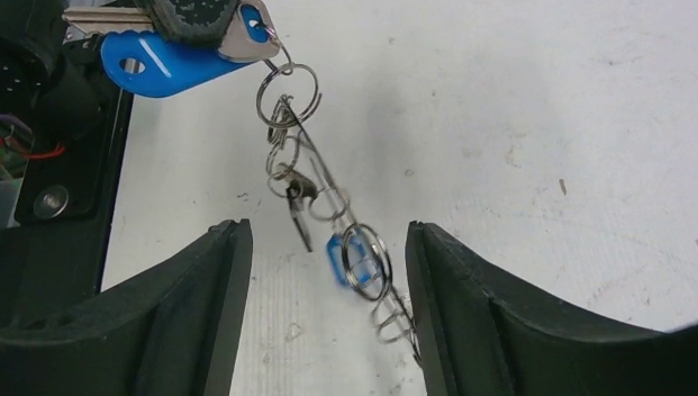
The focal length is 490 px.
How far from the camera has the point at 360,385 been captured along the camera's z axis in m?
0.31

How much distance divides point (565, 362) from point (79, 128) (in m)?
0.44

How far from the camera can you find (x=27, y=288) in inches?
14.44

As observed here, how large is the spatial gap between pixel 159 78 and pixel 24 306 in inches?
13.15

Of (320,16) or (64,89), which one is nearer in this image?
(64,89)

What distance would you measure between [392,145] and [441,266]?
28.4 cm

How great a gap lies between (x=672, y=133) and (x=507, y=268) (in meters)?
0.17

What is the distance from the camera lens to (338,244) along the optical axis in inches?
13.91

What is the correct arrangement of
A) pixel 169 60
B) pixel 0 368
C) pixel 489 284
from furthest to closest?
1. pixel 169 60
2. pixel 489 284
3. pixel 0 368

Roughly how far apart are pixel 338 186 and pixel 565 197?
164 mm

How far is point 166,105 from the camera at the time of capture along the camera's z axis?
43.5cm

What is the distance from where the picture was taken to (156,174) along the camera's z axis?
40.2 centimetres

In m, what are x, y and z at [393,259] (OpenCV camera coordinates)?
(0.031, 0.042, 0.344)

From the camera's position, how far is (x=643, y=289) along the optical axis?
0.32 m

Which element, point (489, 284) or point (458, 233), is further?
point (458, 233)

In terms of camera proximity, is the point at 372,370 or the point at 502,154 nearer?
the point at 372,370

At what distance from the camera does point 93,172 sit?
1.311 ft

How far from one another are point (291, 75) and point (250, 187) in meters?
0.11

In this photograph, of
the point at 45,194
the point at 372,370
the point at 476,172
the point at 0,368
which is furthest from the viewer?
the point at 45,194

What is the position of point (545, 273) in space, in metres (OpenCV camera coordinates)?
(0.129, 0.050, 0.327)

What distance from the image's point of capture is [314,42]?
446mm

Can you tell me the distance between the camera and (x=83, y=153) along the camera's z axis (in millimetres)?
410

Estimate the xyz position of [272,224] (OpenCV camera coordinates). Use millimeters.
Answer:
(-58, 20, 368)
